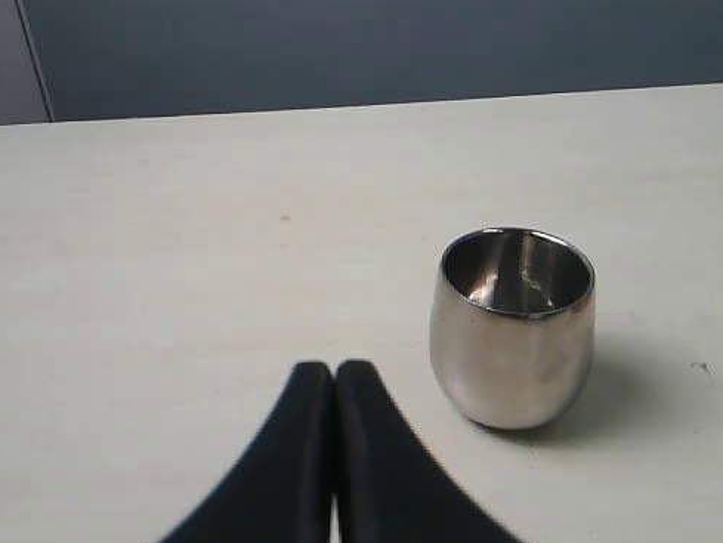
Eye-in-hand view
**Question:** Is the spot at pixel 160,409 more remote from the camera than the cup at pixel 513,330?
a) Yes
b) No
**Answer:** a)

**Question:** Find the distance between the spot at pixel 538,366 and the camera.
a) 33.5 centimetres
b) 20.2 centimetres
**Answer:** a)

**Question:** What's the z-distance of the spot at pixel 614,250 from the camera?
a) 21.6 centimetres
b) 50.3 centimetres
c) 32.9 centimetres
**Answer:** b)

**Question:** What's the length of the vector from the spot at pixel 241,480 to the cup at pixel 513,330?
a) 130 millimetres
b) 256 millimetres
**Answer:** b)

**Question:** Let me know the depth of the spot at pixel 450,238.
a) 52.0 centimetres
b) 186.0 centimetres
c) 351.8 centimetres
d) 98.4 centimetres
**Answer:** a)

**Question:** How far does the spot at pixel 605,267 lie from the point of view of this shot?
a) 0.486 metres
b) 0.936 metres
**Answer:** a)

